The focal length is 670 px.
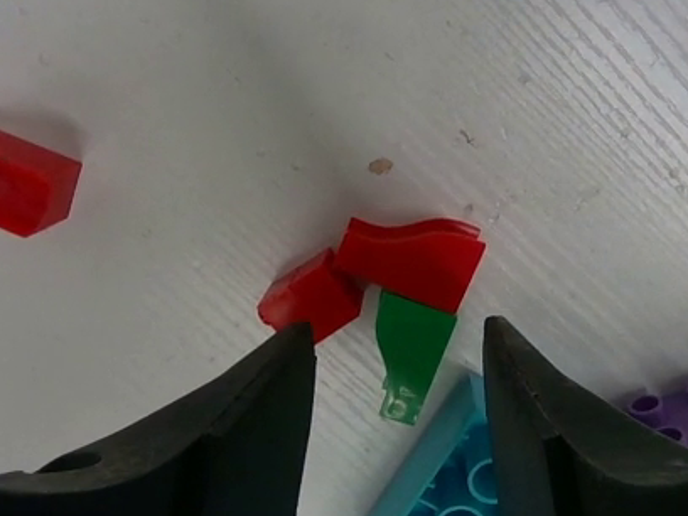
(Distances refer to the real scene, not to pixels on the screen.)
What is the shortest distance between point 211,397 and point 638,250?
0.384ft

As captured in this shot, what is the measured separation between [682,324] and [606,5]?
0.085 m

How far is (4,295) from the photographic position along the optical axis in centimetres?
18.7

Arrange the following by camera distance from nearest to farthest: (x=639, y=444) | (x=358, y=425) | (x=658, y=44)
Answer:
(x=639, y=444) < (x=658, y=44) < (x=358, y=425)

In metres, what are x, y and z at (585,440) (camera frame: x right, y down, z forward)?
(0.029, 0.022, 0.077)

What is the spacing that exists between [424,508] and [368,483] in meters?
0.025

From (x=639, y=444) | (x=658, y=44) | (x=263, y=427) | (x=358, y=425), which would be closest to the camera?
(x=639, y=444)

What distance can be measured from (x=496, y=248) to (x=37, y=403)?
0.440ft

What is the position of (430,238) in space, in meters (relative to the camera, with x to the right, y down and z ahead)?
(0.021, -0.005, 0.155)

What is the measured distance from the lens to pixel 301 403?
128mm

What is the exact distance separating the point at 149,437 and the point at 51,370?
119mm

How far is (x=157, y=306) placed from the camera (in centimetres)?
18.3

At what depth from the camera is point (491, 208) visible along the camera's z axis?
0.545 ft

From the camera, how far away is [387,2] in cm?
15.4

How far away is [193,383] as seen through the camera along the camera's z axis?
19.0cm

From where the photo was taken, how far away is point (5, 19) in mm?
165

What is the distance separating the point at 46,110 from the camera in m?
0.171

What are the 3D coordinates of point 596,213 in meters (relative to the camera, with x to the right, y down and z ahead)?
(0.064, -0.011, 0.164)

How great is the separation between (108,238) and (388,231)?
73mm

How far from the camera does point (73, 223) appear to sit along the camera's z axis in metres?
0.179

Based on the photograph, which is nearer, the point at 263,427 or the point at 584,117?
the point at 263,427

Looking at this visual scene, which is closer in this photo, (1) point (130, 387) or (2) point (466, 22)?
(2) point (466, 22)

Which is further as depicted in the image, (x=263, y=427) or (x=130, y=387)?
(x=130, y=387)
